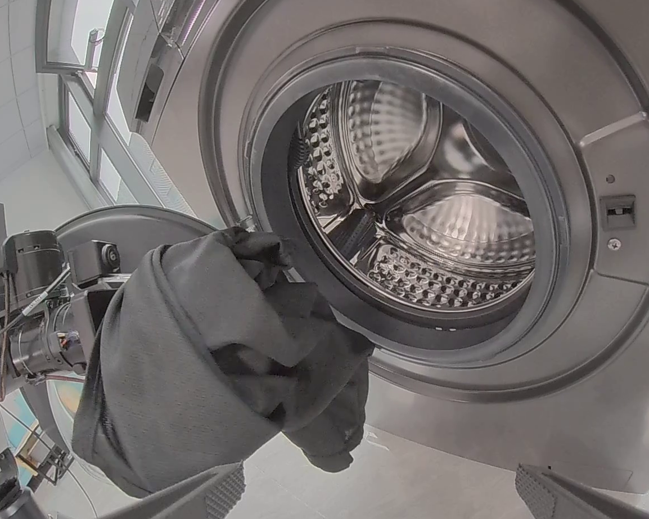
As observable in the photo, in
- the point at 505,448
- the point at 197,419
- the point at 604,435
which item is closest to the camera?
the point at 197,419

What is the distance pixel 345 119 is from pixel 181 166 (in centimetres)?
30.4

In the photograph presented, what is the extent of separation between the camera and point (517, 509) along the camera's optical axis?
286 millimetres

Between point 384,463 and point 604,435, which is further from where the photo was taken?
point 384,463

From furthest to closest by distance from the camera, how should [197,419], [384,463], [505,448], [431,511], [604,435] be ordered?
1. [384,463]
2. [431,511]
3. [505,448]
4. [604,435]
5. [197,419]

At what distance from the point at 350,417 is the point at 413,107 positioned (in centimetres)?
45.8

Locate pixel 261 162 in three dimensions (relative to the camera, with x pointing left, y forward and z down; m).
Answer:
(0.063, 0.291, -0.096)

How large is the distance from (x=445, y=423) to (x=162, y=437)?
0.40m

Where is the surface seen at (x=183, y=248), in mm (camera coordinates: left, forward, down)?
(83, 169, -9)

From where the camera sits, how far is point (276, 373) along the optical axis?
0.15 m

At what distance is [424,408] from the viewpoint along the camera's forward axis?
38.0 cm

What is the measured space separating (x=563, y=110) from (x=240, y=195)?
32.5 cm

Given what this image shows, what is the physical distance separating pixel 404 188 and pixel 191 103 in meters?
0.39

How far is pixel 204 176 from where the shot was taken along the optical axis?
1.206 feet

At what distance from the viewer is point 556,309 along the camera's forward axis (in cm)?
17.5

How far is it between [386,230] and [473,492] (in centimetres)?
55.0

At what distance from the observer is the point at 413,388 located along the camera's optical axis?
1.199 ft

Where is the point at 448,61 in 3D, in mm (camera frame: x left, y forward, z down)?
(-65, 146, -117)

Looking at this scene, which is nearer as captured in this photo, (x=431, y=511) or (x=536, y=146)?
(x=536, y=146)

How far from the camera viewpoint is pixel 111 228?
0.33 m

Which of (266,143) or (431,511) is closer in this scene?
(266,143)

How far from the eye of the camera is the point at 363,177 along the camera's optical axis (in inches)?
23.73

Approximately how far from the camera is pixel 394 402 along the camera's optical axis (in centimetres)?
42.8
